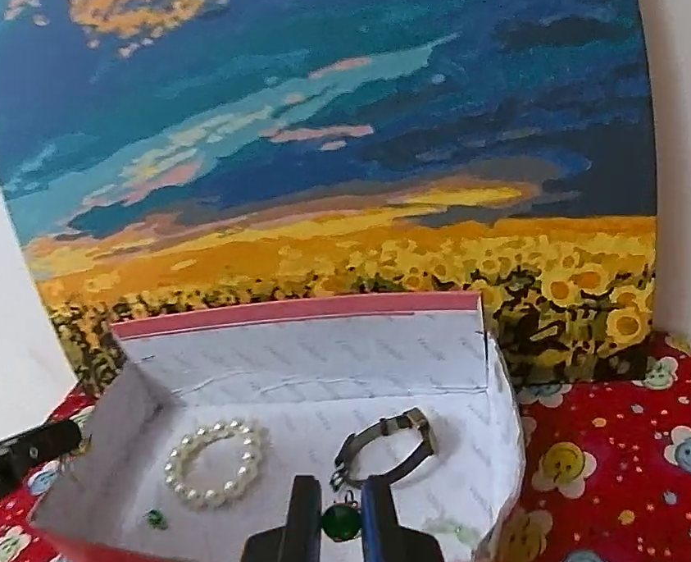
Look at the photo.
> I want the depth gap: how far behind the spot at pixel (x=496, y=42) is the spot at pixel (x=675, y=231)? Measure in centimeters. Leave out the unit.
5.7
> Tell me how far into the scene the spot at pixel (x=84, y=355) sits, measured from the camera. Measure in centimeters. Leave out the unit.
42.7
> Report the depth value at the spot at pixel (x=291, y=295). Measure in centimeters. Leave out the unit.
35.1
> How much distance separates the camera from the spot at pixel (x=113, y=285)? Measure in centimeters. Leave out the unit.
38.4
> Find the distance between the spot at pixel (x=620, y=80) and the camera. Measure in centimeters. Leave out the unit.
24.5
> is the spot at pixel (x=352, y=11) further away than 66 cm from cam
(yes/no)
No
